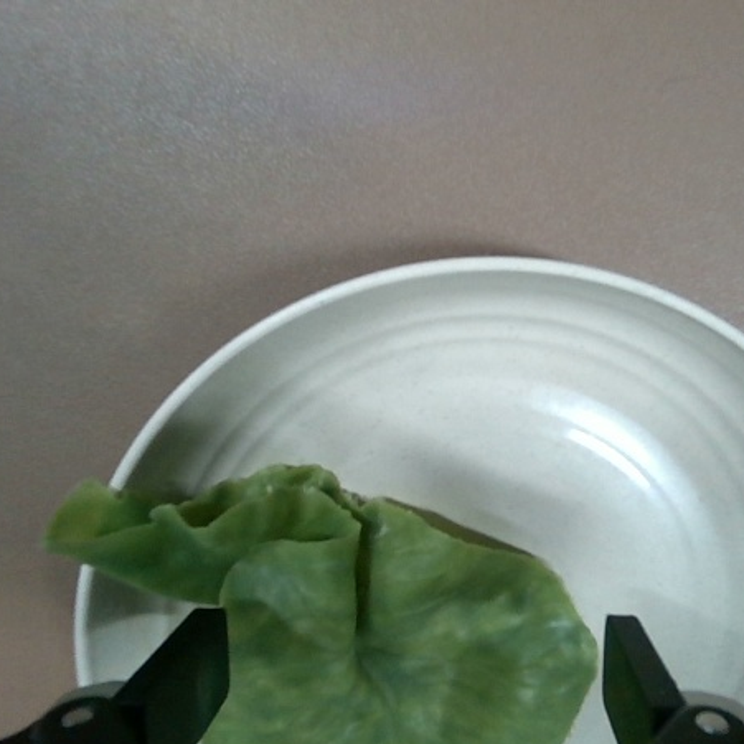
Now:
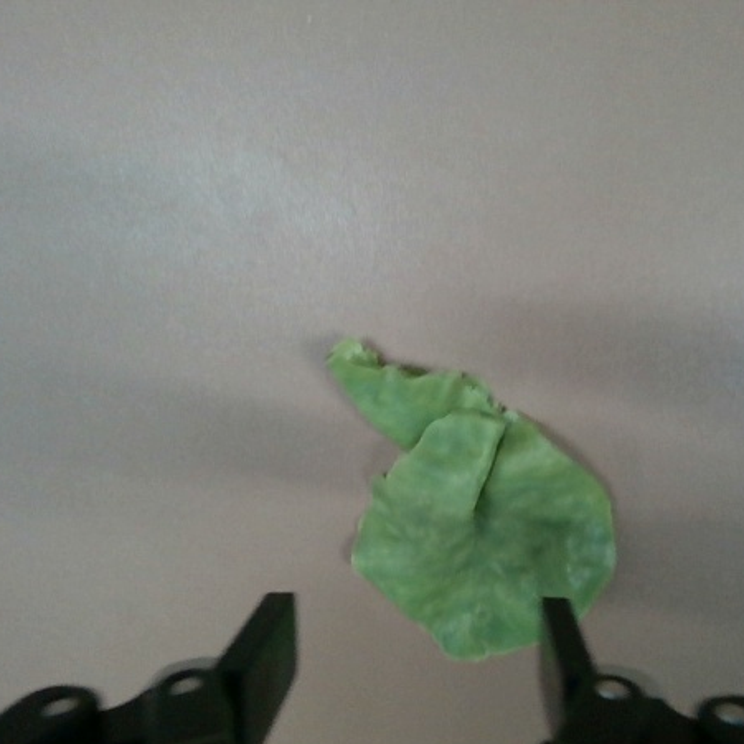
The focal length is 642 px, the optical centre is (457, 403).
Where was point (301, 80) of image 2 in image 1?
out of view
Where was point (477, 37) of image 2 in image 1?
out of view
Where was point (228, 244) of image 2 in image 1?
out of view
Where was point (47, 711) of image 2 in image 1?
on the gripper
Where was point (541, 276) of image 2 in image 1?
out of view
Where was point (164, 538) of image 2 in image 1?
out of view
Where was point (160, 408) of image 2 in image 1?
out of view
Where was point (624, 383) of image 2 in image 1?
out of view
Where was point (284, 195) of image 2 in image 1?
out of view
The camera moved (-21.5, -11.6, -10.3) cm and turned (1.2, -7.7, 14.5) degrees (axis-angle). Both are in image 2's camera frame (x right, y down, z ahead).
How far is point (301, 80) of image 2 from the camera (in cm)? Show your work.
Same point in image 1: out of view, so can't triangulate
Depth ≈ 23.8 cm
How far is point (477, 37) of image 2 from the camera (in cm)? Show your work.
Same point in image 1: out of view, so can't triangulate
Depth ≈ 23.2 cm
